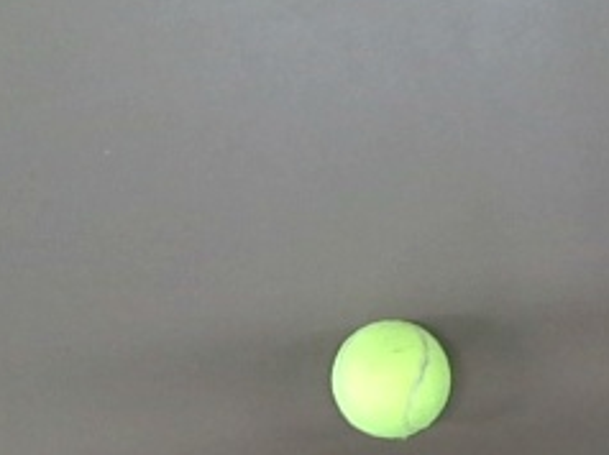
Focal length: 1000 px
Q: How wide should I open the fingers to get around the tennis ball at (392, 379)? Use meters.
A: approx. 0.06 meters
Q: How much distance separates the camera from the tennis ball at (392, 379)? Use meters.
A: approx. 0.53 meters
